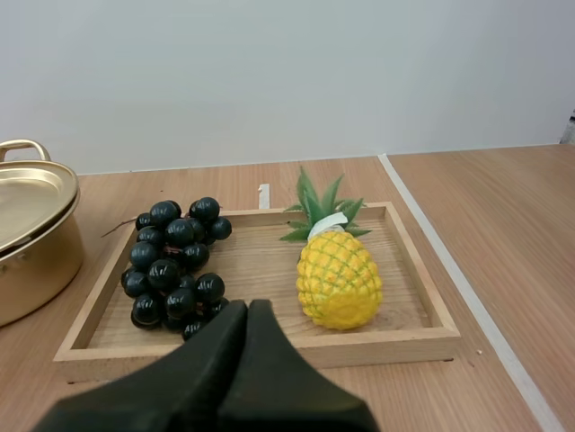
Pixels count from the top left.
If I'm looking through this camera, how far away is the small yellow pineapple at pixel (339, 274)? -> around 217 mm
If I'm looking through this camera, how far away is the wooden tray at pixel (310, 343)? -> around 222 mm
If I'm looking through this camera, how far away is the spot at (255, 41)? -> around 398 mm
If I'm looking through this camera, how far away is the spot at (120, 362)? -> around 221 mm
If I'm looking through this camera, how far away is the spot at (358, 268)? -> around 221 mm
